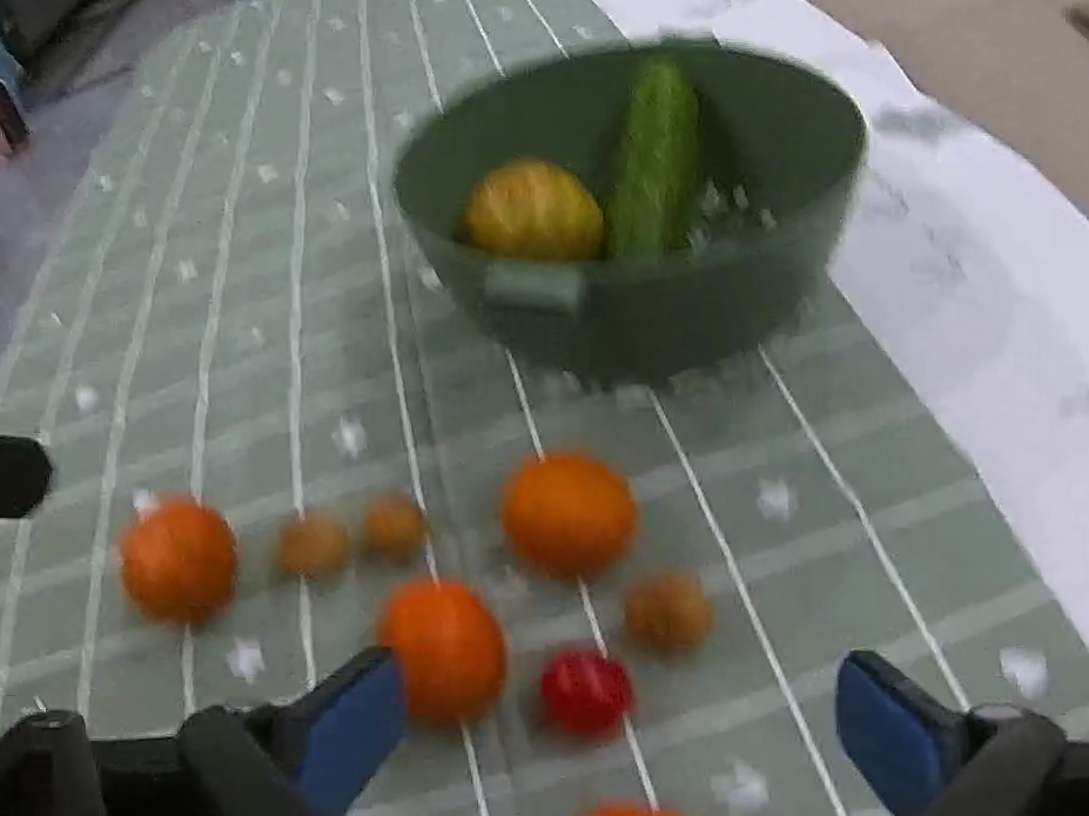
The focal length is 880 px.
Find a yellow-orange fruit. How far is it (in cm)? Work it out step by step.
Pixel: (533, 210)
Edge pixels: (465, 206), (603, 214)
Apparent size = √((603 − 465)² + (214 − 206)²) = 138 px
Actual size ≈ 5.9 cm
Distance from the camera = focal length × actual size ÷ apparent size = 880 × 5.9 ÷ 138 = 37.6 cm
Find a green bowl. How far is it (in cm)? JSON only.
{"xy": [754, 134], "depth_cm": 40.0}
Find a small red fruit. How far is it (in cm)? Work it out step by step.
Pixel: (586, 692)
Edge pixels: (537, 694), (633, 694)
Apparent size = 633 − 537 = 96 px
Actual size ≈ 2.8 cm
Distance from the camera = focal length × actual size ÷ apparent size = 880 × 2.8 ÷ 96 = 25.7 cm
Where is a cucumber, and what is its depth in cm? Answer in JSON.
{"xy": [657, 157], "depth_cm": 37.4}
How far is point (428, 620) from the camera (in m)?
0.25
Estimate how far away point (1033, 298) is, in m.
0.36
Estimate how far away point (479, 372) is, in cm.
37.0
